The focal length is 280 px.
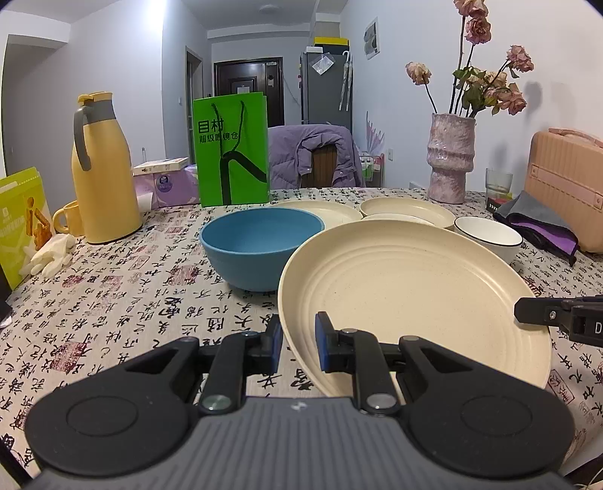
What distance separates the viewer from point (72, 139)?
2.296 m

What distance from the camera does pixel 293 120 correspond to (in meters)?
4.648

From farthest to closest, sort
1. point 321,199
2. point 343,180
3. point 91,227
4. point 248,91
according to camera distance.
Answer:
point 248,91
point 343,180
point 321,199
point 91,227

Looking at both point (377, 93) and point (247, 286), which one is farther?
point (377, 93)

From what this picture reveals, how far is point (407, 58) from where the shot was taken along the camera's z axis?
1434 mm

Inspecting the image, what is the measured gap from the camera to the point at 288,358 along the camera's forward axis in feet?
0.796

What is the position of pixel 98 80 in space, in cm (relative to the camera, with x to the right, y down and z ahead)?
(-222.4, -188.6, 207.2)

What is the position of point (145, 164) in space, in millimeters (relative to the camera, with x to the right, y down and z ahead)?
(-422, -235, 659)

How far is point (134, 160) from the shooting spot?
8.330 feet

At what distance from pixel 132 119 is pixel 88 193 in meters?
2.654

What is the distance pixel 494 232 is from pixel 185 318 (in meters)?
0.478

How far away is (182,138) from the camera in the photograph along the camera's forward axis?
3.085 m

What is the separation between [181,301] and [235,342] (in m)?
0.261

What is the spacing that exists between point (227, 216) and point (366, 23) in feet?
9.057

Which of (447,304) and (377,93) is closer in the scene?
(447,304)

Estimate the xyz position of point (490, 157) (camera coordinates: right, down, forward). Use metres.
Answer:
(0.753, -0.368, 0.884)

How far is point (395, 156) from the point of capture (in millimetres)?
1921

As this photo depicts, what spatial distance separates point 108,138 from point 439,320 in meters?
0.614

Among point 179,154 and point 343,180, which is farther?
point 179,154

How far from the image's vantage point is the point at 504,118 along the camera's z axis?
753 millimetres

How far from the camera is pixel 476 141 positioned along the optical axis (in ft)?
3.158

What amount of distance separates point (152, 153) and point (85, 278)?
2.712 m

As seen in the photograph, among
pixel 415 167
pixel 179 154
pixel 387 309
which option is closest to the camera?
pixel 387 309
